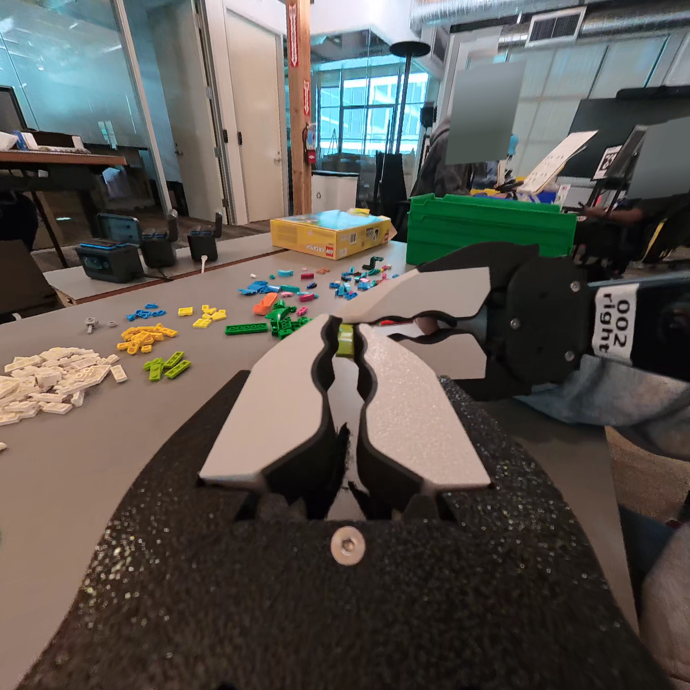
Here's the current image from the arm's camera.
The grey table at (112, 467) sits nineteen centimetres from the camera.
The depth of the yellow box at (332, 233) is sixty centimetres.
Of the green bin at (485, 228) and the point at (287, 118), the one with the larger depth is the point at (287, 118).
In camera coordinates, the point at (431, 601) has a depth of four centimetres.
The photo places the point at (460, 488) at a depth of six centimetres.
Measured from the camera, the farther of the point at (400, 192) and the point at (390, 86) is the point at (390, 86).
Ranking the point at (627, 493) and the point at (165, 256) by depth, the farther comes out as the point at (627, 493).
